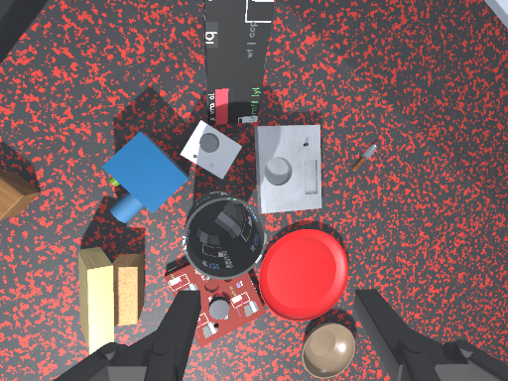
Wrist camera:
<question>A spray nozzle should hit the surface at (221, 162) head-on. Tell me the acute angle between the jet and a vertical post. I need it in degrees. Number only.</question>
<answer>0</answer>
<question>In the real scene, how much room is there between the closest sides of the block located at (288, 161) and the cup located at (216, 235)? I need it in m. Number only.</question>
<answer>0.03</answer>
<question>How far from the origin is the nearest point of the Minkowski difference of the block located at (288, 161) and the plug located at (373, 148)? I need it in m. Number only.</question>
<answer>0.06</answer>
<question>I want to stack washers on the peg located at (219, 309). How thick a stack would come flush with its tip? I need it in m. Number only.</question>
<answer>0.01</answer>
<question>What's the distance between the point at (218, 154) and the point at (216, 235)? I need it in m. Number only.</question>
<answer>0.13</answer>
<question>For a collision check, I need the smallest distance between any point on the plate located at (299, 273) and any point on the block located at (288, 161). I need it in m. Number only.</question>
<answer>0.03</answer>
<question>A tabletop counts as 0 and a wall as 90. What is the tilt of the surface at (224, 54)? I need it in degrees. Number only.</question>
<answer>48</answer>
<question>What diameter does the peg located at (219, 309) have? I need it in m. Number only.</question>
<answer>0.03</answer>
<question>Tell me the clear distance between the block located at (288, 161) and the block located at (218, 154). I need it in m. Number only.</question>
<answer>0.03</answer>
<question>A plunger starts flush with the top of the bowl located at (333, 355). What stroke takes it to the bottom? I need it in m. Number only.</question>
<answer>0.02</answer>
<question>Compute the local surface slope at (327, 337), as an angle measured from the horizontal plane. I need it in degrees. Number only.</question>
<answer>0</answer>
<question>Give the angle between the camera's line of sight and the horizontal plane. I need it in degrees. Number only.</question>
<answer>76</answer>
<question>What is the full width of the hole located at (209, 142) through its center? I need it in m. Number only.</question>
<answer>0.03</answer>
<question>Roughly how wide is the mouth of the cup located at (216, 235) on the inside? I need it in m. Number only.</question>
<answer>0.08</answer>
